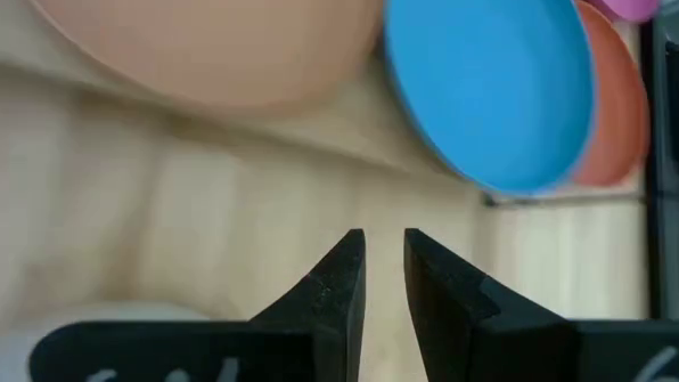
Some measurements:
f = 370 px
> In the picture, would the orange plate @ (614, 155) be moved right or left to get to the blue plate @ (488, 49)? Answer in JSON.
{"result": "left"}
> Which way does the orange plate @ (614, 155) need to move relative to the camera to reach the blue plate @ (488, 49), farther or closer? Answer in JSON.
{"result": "closer"}
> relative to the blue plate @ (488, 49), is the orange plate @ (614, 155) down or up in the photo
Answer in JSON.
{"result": "down"}
